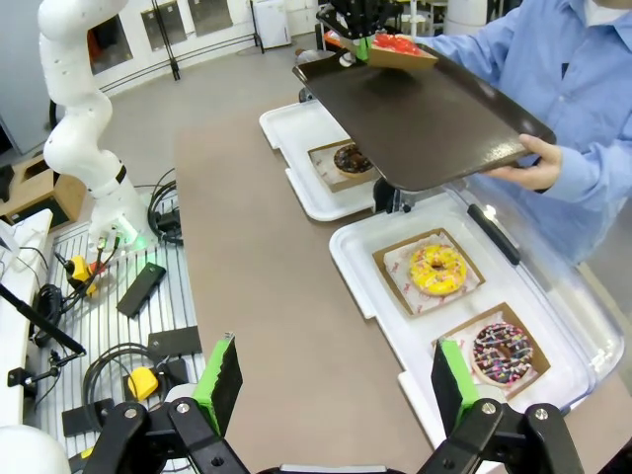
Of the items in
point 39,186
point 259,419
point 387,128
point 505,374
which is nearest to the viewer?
point 505,374

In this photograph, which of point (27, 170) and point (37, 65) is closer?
point (27, 170)

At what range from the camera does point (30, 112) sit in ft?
9.271

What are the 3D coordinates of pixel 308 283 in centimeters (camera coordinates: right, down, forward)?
(-1.3, 6.4, 59.8)

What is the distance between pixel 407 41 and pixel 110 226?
2.705 feet

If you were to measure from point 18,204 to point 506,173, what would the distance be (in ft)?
8.889

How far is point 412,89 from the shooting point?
561 mm

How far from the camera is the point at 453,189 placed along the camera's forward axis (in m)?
0.687

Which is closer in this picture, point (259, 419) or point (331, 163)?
point (259, 419)

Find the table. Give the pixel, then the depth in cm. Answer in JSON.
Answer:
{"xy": [268, 248], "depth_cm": 65.8}

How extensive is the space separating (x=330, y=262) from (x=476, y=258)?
0.257 metres

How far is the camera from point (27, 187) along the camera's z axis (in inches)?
77.25

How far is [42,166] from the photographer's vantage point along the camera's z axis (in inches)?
86.11

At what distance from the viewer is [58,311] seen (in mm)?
736

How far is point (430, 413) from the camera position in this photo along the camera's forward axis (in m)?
0.418

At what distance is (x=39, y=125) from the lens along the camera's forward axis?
2986 mm

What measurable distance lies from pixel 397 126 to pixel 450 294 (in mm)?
272

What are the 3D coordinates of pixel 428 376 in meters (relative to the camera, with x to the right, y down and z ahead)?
(0.156, 0.184, 0.464)
